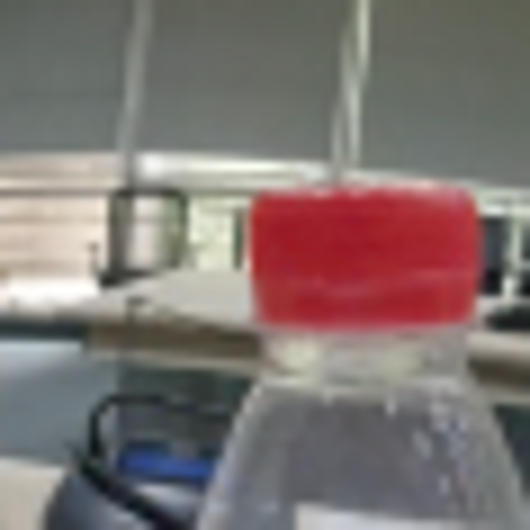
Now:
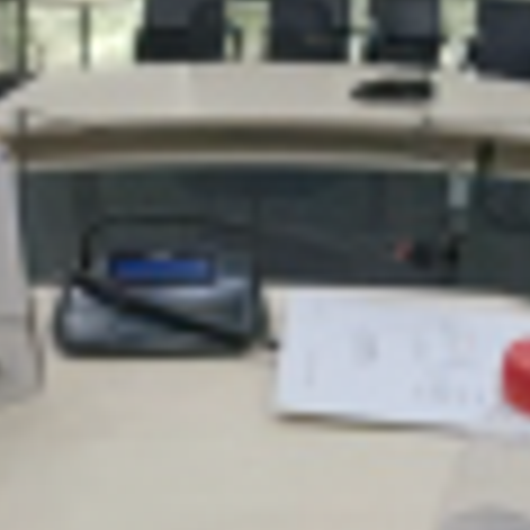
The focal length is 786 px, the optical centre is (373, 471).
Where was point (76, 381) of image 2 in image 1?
out of view
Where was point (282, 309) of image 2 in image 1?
out of view
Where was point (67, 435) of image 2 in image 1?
out of view
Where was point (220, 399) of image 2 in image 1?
out of view
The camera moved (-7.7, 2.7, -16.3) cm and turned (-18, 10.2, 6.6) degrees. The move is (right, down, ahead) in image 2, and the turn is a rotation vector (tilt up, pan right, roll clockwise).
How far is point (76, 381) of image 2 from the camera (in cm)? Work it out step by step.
Match in image 1: out of view, so can't triangulate
Depth ≈ 67.1 cm
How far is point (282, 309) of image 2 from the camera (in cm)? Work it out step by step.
Match in image 1: out of view, so can't triangulate
Depth ≈ 78.9 cm
